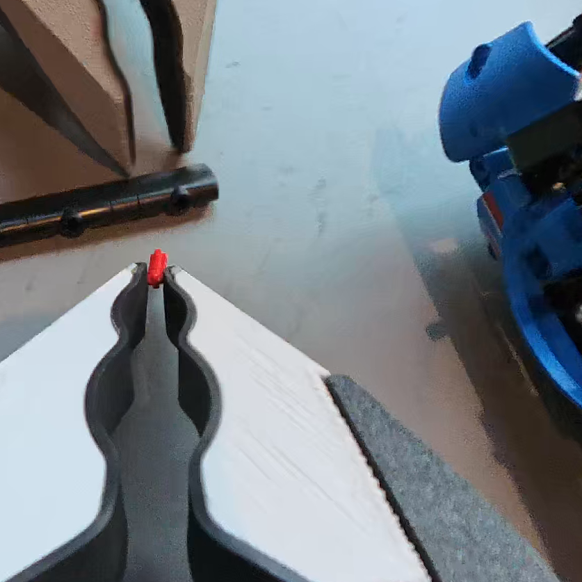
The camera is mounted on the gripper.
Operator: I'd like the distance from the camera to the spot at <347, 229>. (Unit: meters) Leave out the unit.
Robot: 0.181
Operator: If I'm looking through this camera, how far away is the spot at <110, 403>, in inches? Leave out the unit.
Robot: 3.7
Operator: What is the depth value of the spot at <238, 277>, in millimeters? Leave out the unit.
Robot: 166
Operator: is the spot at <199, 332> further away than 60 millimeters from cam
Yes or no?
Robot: Yes
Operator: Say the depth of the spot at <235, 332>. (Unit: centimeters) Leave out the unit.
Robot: 10.9
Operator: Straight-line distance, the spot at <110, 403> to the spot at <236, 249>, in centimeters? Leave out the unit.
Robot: 8.2
